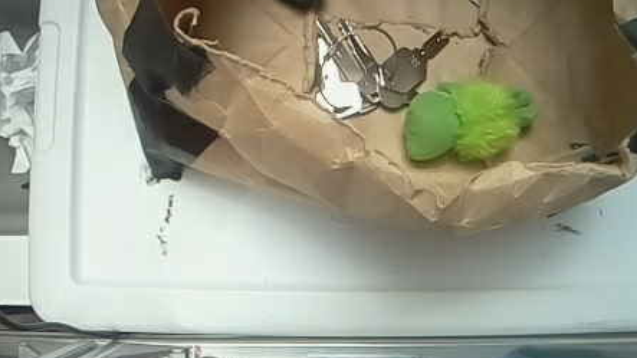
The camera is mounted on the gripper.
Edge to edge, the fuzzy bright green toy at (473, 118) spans 4.3 centimeters.
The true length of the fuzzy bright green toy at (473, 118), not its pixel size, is 7.3 centimeters.
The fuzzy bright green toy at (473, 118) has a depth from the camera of 24.8 centimeters.
